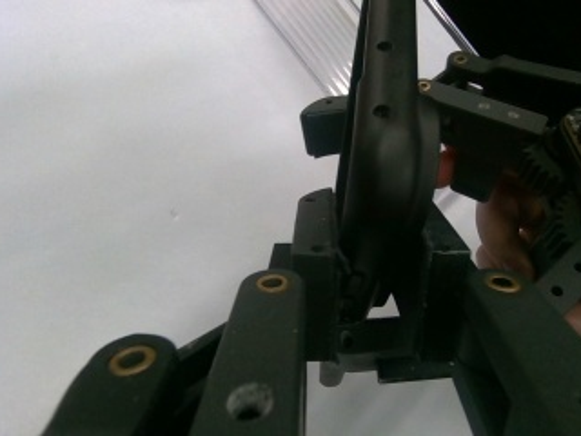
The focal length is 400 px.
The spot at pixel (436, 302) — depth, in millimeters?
I'd say 75 mm.
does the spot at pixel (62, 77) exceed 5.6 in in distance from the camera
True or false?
True
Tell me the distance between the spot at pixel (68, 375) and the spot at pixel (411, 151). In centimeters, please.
19.4 cm
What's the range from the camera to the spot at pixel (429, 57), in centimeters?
I'd say 41.1 cm.
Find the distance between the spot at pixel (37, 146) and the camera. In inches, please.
Roughly 8.9 in.
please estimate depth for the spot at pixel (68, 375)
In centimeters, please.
Close to 19.3 cm.
